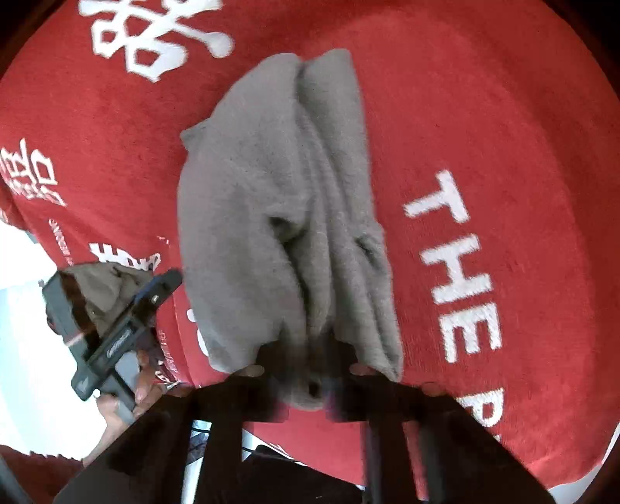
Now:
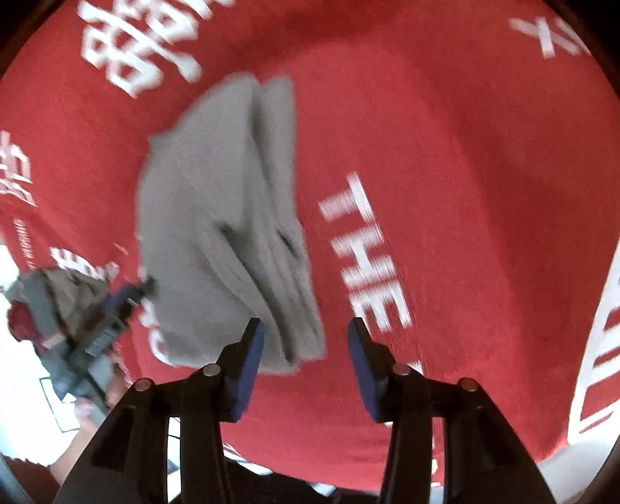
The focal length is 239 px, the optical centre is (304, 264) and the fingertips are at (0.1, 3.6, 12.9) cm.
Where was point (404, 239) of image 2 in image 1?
[501, 250]
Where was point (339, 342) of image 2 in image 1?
[419, 364]
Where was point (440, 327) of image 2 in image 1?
[527, 350]
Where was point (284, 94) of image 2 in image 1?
[340, 67]
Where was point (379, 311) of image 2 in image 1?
[470, 332]
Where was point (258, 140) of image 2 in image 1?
[318, 122]
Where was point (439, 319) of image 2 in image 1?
[527, 342]
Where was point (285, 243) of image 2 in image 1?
[361, 247]
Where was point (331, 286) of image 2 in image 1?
[416, 301]
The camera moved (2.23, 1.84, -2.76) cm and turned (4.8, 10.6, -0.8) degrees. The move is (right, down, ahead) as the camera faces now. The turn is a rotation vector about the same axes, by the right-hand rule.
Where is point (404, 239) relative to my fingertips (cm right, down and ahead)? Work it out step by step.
Match in image 1: (501, 250)
Lens distortion: significant, but it mostly cancels in the depth
Without the rotation = (501, 250) rotated by (-4.8, -10.6, 0.8) degrees = (436, 273)
Shift in y = 273 - 239 = 34 px
Pixels from centre = 273 - 264 = 9 px
Depth = (focal length × move down - pixels from centre × move ahead) / shift = (239 × 1.84 - 9 × (-2.76)) / 34 = (439.76 - (-24.84)) / 34 = 464.6 / 34 = 13.7 cm
Right of the camera ≈ 6.2 cm
Down from the camera ≈ -1.6 cm
From the fingertips = (right, down, depth) - fingertips = (6.2, -1.6, 13.7) - (0.1, 3.6, 12.9) = (6.1, -5.2, 0.8) cm
Between the fingers? no
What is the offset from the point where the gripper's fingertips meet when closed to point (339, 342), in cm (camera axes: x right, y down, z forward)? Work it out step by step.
Match in image 1: (419, 364)
Lens distortion: too large to triangulate
Depth by eye ≈ 15.4 cm
Right of the camera ≈ 2.3 cm
Down from the camera ≈ 5.3 cm
From the fingertips = (right, down, depth) - fingertips = (2.3, 5.3, 15.4) - (0.1, 3.6, 12.9) = (2.2, 1.7, 2.5) cm
Between the fingers? no
